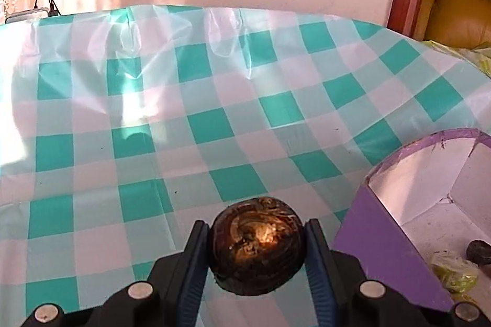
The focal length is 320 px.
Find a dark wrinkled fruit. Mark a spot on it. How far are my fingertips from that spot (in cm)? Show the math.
Where the fingertips would meet: pixel (257, 234), depth ≈ 13.1 cm
Dark wrinkled fruit: pixel (258, 249), depth ≈ 10.4 cm
Forward = object depth - fingertip depth = 10.4 - 13.1 = -2.7 cm
Right of the fingertips ≈ 0.0 cm
Down from the fingertips ≈ -0.2 cm
Distance = √(forward² + right² + down²) = √((-2.7)² + 0.0² + (-0.2)²) = 2.7 cm
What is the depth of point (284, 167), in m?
0.42
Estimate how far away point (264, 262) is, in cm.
10.4
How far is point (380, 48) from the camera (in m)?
0.52
